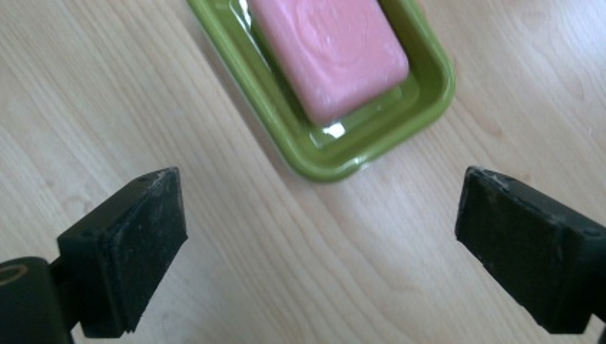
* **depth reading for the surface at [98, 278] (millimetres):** 59
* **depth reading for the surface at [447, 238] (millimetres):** 181
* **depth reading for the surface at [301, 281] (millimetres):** 177
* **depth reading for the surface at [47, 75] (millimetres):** 172
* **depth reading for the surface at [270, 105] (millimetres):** 143
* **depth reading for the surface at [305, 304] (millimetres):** 178
